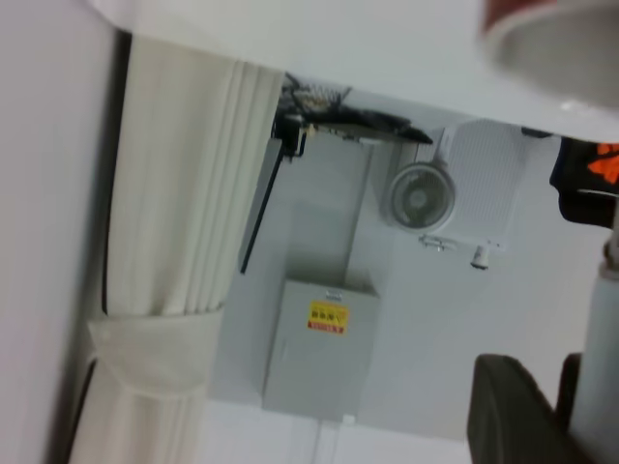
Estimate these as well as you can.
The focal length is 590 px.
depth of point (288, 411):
338 cm
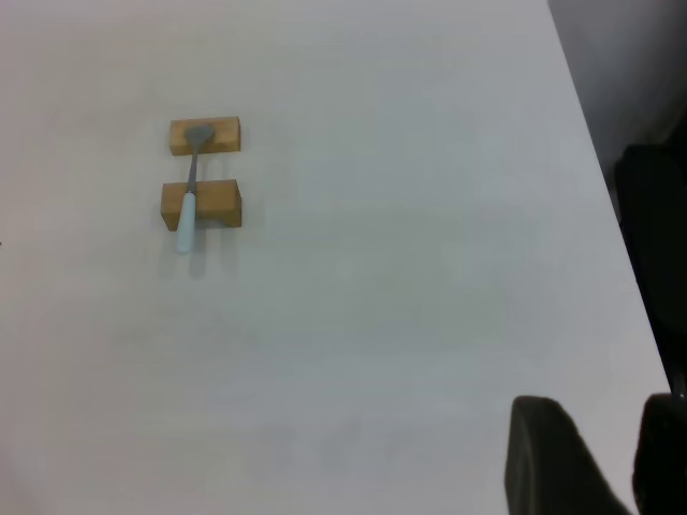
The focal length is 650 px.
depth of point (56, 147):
61 cm
